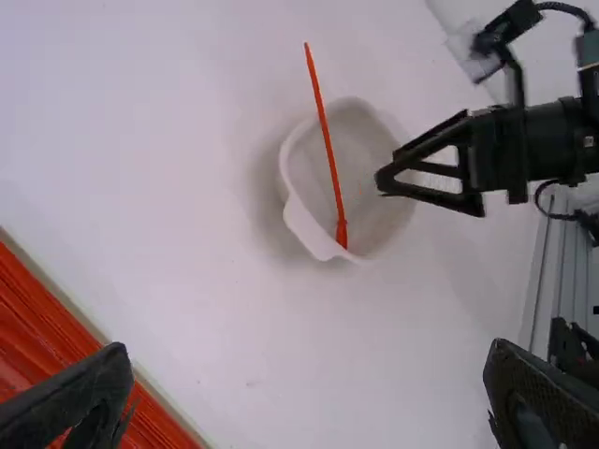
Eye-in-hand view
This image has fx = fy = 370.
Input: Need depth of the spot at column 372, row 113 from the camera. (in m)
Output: 0.419 meters
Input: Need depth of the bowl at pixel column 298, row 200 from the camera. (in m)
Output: 0.301 meters
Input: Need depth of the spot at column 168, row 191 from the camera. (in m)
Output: 0.283 meters
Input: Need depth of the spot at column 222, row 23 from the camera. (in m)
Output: 0.383 meters
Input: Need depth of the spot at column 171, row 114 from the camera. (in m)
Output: 0.308 meters
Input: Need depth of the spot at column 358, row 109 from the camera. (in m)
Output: 0.414 meters
